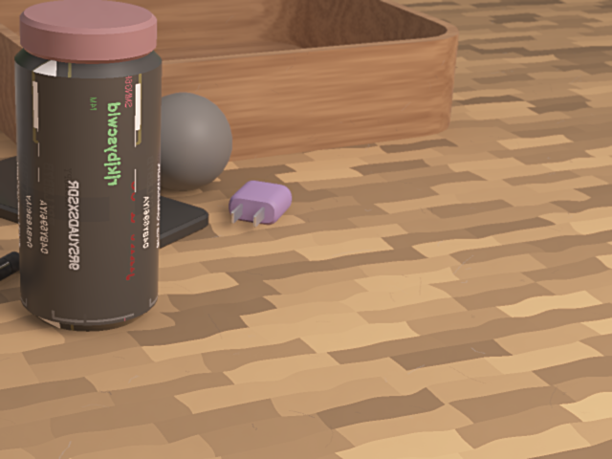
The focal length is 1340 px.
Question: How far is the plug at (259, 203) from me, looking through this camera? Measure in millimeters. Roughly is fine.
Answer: 735 mm

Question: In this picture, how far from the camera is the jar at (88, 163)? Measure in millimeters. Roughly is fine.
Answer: 571 mm

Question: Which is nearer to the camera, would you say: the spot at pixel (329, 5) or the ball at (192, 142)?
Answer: the ball at (192, 142)

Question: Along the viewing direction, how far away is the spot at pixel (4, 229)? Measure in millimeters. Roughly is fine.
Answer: 714 mm

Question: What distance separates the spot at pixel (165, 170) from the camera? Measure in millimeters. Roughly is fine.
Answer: 755 mm

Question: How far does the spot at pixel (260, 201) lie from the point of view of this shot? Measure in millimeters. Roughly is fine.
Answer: 734 mm

